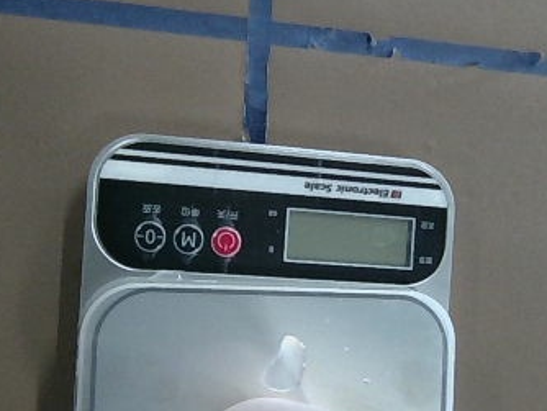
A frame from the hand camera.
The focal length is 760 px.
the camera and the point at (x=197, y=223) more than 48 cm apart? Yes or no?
no
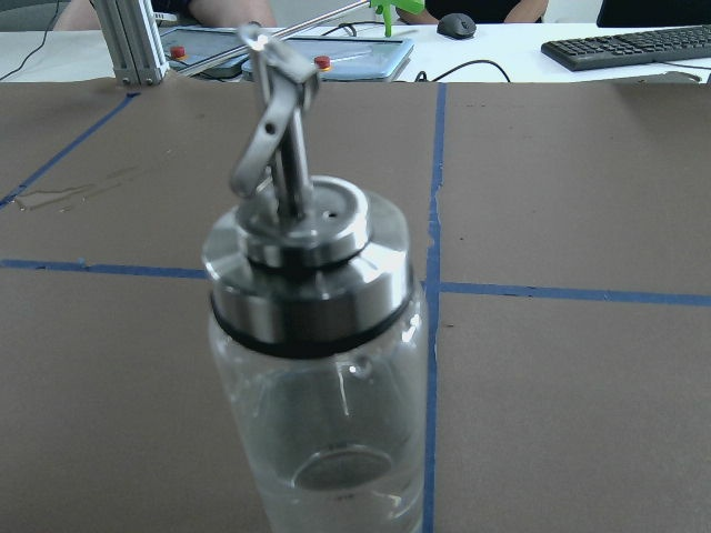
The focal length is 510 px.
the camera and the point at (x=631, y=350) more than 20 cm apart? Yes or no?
yes
